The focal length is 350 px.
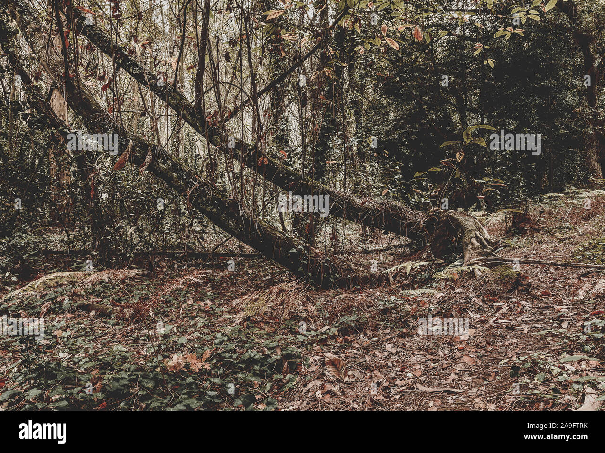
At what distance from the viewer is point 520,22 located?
7.27m

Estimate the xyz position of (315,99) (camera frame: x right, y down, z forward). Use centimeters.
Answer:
(18, -177, 486)

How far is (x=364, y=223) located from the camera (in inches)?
212

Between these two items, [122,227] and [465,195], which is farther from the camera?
[465,195]

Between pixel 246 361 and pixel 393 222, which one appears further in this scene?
pixel 393 222

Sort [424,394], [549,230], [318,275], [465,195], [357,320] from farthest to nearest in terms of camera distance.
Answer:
[465,195]
[549,230]
[318,275]
[357,320]
[424,394]

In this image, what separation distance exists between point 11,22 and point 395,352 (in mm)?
6520

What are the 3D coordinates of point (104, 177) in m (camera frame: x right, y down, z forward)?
(-3.06, -0.76, 5.42)

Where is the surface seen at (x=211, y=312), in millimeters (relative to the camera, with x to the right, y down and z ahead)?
(-1091, 1032, 4225)

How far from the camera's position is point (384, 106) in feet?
26.8

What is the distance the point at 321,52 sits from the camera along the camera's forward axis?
472 cm

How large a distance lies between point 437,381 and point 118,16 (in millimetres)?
4556

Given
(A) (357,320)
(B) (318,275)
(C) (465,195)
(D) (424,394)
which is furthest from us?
(C) (465,195)

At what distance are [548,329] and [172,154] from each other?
496 cm

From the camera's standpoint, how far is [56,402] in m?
2.40

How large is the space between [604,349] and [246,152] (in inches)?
145

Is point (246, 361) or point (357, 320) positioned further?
point (357, 320)

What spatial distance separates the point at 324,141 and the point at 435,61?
13.5 ft

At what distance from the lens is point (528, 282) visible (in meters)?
3.85

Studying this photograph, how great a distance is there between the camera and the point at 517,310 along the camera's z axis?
136 inches

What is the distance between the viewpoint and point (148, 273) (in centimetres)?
531

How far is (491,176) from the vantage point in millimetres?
7991

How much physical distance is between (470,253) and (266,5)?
419cm
